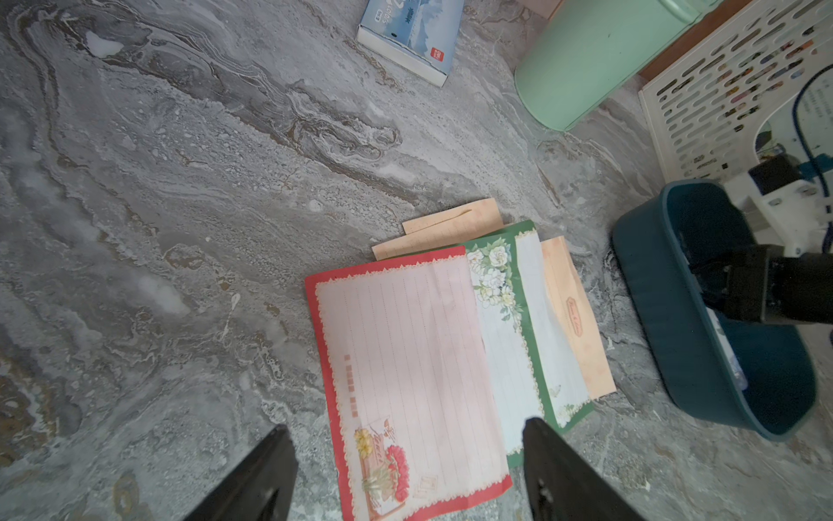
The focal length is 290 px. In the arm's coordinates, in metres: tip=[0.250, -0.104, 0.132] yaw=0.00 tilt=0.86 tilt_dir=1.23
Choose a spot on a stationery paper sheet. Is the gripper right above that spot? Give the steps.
Stationery paper sheet: pixel (414, 424)
Spot straight below the gripper: (348, 400)
Error right in the image ≈ 0.050 m
Error up in the image ≈ -0.018 m
Image right, in the arm's axes = (cos(yaw), sin(yaw)) = (cos(0.00), sin(0.00)) = (1.000, 0.000)
Image up, in the arm's axes = (-sin(yaw), cos(yaw)) = (0.000, 1.000)
Move = error right × image right + error up × image up = 0.050 × (1.000, 0.000) + (-0.018) × (0.000, 1.000) = (0.050, -0.018) m
Goal = tip + move = (0.250, -0.104) + (0.050, -0.018) = (0.300, -0.122) m
Length of the move = √(0.050² + (-0.018)²) = 0.053 m
Lined up (within 0.02 m)? 0.053 ≥ 0.02, so no
